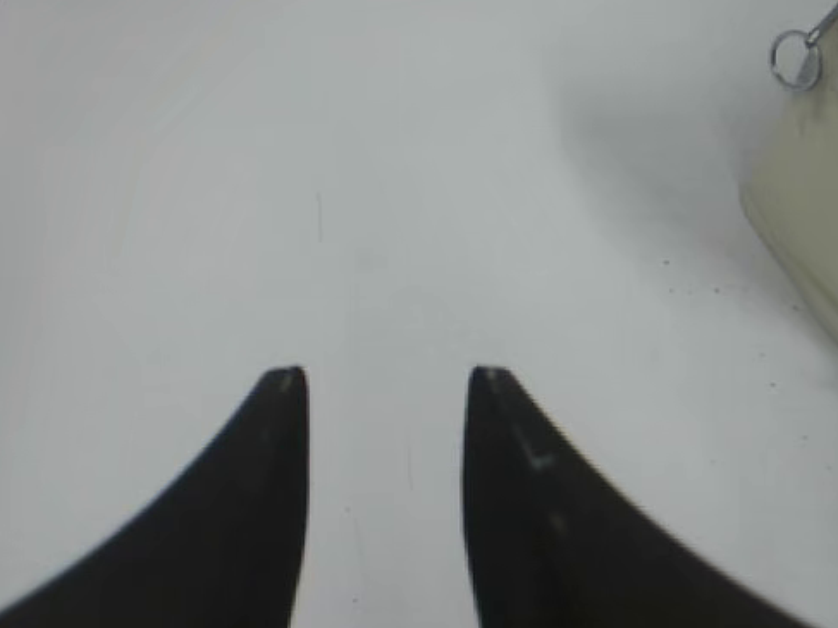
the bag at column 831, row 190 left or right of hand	Right
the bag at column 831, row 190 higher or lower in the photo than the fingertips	Higher
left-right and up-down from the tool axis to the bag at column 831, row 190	Right 22 centimeters, down 7 centimeters
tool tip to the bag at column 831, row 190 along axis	29 centimeters
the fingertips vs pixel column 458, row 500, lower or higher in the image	Higher
